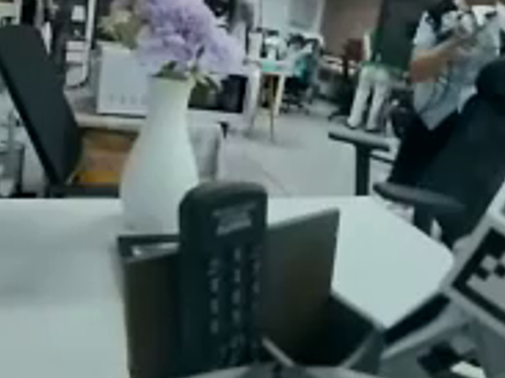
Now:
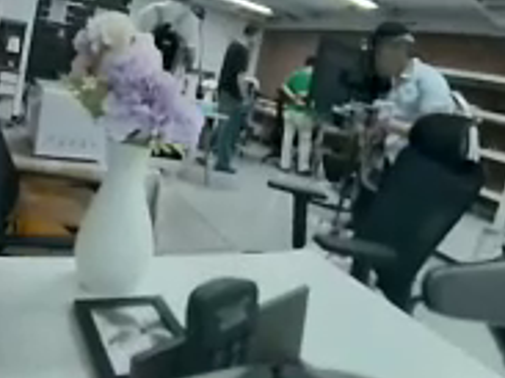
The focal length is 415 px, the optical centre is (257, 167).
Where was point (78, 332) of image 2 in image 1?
[119, 266]
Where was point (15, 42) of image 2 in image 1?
[79, 11]
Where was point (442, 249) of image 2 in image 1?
out of view
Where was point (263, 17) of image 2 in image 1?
out of view
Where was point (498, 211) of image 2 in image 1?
out of view
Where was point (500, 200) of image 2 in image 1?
out of view
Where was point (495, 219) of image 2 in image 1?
out of view
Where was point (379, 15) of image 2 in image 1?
out of view
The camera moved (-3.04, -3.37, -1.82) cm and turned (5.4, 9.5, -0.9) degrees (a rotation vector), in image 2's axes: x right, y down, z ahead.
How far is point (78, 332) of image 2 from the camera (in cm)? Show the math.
Match in image 1: (119, 266)
Lens distortion: too large to triangulate
Estimated depth: about 42.6 cm
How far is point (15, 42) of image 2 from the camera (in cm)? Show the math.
Match in image 1: (79, 11)
Lens distortion: too large to triangulate
Estimated depth: about 449.6 cm
